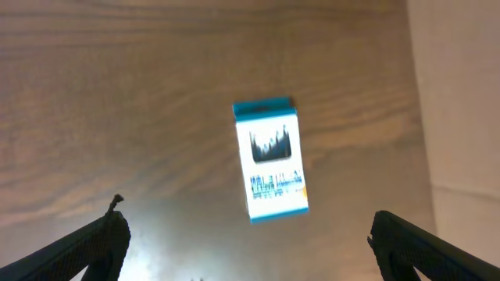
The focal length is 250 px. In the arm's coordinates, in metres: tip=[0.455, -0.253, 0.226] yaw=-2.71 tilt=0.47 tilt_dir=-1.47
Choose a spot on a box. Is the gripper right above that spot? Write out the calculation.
Box: pixel (266, 117)
Spot straight below the gripper: (218, 170)
Error right in the picture: about 0.056 m
Error up in the picture: about 0.067 m
Picture right, in the arm's axes = (cos(yaw), sin(yaw)) = (cos(-2.71), sin(-2.71)) = (-0.908, -0.418)
Picture up, in the arm's axes = (-sin(yaw), cos(yaw)) = (0.418, -0.908)
Move = error right * picture right + error up * picture up = 0.056 * (-0.908, -0.418) + 0.067 * (0.418, -0.908) = (-0.023, -0.084) m
New position = tip + move = (0.455, -0.253) + (-0.023, -0.084) = (0.432, -0.337) m
Length of the move = sqrt((-0.023)^2 + (-0.084)^2) = 0.087 m
Lined up (within 0.02 m)? 0.087 >= 0.02, so no
